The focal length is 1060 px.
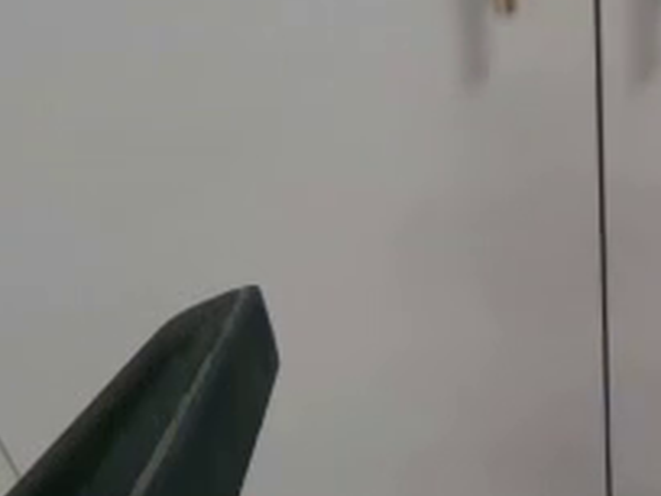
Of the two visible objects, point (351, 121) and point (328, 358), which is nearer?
point (351, 121)

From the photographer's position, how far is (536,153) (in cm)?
52.0

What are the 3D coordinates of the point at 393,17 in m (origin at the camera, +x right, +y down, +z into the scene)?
(0.030, -0.103, 0.495)

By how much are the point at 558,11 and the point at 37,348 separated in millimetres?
357

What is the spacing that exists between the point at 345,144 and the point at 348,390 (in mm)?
164

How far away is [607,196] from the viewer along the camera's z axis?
0.526 meters

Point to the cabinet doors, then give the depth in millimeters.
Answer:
(205, 157), 558 millimeters

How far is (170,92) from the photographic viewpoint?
539mm

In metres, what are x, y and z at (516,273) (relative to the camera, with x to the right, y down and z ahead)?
(0.099, 0.013, 0.564)

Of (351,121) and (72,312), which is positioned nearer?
(351,121)

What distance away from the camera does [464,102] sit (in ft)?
1.677

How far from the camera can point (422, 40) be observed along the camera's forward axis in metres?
0.498

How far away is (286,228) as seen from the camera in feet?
1.882

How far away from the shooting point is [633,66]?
48.4 cm

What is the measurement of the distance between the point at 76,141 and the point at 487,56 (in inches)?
8.13

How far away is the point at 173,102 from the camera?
1.781 ft

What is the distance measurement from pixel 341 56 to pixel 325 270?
12.4 centimetres
